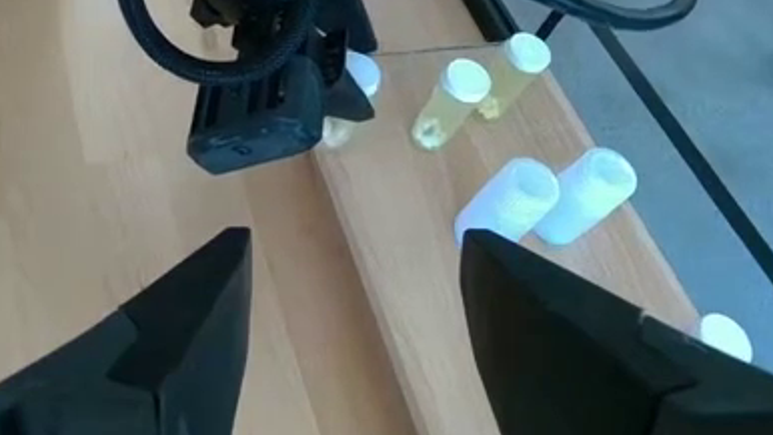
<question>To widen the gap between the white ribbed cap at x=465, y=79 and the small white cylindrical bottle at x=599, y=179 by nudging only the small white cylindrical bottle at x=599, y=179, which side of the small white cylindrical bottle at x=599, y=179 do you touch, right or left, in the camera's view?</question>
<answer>Left.</answer>
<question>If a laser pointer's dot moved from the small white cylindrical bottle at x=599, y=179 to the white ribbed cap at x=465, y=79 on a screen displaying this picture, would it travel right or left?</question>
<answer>Left.</answer>
